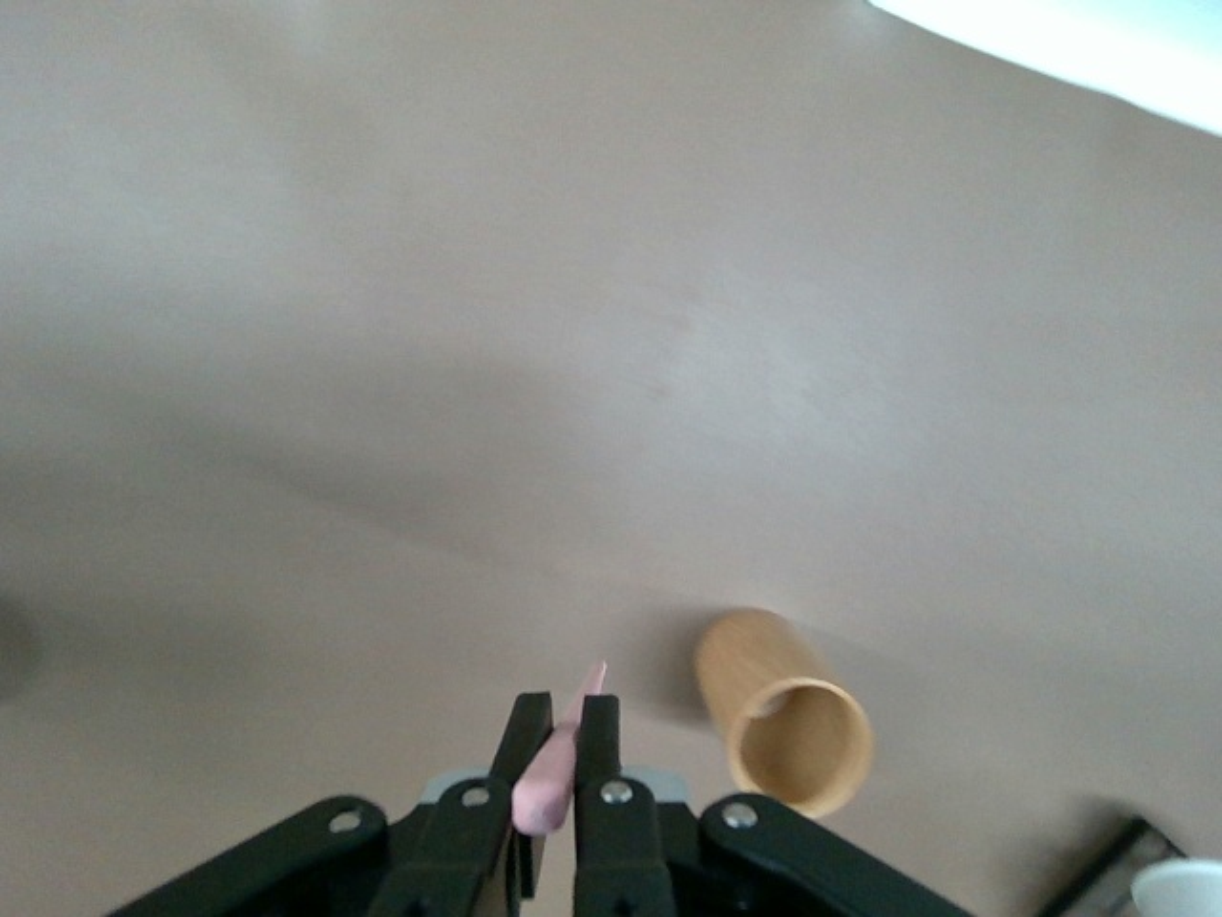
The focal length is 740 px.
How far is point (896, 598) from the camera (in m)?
0.526
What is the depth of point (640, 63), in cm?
47.0
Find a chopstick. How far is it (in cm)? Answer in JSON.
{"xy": [560, 774], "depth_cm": 12.5}
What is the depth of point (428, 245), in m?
0.481
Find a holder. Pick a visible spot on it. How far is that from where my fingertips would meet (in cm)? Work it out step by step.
Where the fingertips would meet: pixel (566, 730), depth ≈ 16.4 cm
Holder: pixel (785, 728), depth ≈ 49.2 cm
Forward = object depth - fingertip depth = 49.2 - 16.4 = 32.8 cm
Right of the fingertips ≈ 12.5 cm
Down from the fingertips ≈ 11.9 cm
Distance = √(forward² + right² + down²) = √(32.8² + 12.5² + 11.9²) = 37.1 cm
